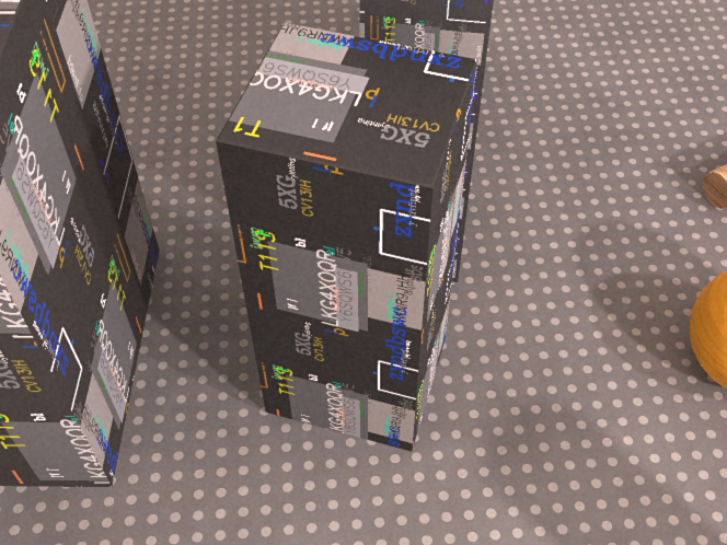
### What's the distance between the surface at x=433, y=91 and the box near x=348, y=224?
2.4 inches

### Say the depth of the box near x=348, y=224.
13.6 inches

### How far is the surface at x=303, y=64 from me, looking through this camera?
14.0 inches

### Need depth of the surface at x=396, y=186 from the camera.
12.6 inches

